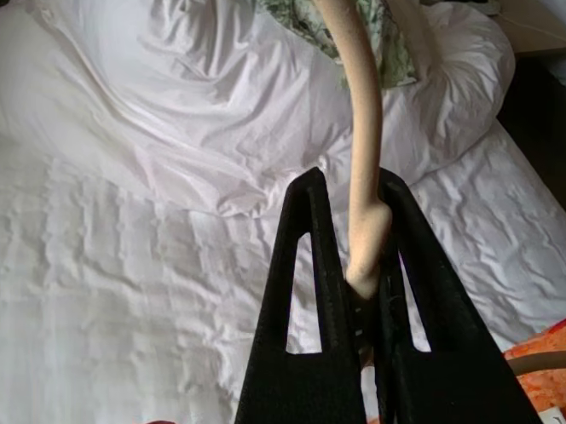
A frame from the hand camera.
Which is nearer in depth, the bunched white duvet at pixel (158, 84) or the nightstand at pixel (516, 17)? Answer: bunched white duvet
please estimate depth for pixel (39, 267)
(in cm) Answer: 94.7
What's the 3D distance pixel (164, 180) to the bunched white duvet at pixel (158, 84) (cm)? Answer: 18.1
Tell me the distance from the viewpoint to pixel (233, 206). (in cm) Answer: 101.2
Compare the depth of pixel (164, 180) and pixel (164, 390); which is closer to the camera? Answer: pixel (164, 390)
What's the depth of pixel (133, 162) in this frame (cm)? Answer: 103.4
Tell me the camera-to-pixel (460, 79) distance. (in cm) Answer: 112.9
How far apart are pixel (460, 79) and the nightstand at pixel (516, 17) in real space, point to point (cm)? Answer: 89.2
